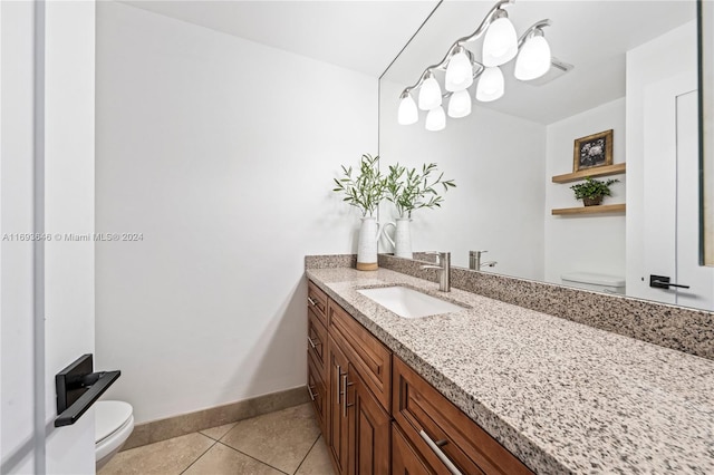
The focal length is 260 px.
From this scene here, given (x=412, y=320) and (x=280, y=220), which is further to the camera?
(x=280, y=220)

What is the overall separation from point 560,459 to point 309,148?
5.96ft

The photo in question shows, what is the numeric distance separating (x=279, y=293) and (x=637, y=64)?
5.95 feet

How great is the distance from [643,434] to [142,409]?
1.99m

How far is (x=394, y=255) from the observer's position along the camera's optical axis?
1.86 metres

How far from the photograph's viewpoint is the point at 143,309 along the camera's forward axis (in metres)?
1.42

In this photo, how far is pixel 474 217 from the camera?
1269mm

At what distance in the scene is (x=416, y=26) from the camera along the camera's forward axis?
1.54 metres

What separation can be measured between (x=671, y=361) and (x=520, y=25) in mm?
1216

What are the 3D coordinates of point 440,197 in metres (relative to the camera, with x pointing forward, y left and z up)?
(1.50, -0.48, 0.23)

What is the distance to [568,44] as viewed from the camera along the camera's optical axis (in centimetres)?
86

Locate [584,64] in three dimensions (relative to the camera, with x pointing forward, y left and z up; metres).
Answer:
(0.79, -0.69, 0.53)

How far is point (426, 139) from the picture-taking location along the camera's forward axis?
1.61 m

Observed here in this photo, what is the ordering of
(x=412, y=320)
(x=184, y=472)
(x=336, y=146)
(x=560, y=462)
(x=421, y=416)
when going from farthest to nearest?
(x=336, y=146) → (x=184, y=472) → (x=412, y=320) → (x=421, y=416) → (x=560, y=462)

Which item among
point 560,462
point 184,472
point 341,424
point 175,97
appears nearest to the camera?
point 560,462

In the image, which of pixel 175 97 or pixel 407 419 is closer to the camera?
pixel 407 419

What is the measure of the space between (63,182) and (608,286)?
4.16 ft

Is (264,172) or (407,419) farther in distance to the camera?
(264,172)

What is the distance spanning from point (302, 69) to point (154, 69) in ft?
2.78

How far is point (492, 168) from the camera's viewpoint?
46.5 inches

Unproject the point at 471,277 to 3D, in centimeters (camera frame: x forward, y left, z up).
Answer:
(120, -53, -18)

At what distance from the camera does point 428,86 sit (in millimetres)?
1519

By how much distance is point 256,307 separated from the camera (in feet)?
5.47
